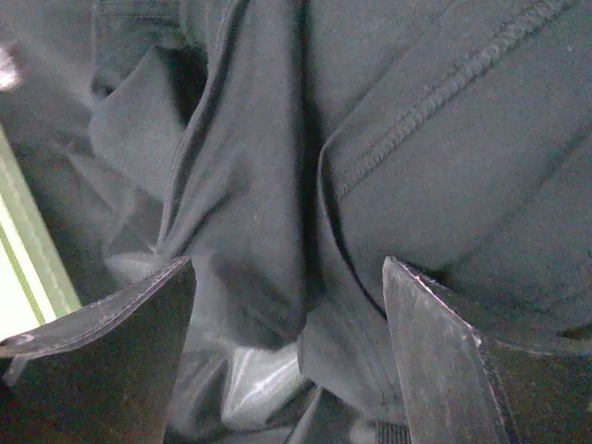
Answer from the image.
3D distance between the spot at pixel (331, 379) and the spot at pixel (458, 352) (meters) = 0.124
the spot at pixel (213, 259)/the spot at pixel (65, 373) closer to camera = spot at pixel (65, 373)
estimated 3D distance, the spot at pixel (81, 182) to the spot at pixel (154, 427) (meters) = 0.163
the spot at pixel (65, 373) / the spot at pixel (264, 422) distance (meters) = 0.196
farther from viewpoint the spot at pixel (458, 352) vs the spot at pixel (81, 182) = spot at pixel (81, 182)
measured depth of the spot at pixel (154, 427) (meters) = 0.107
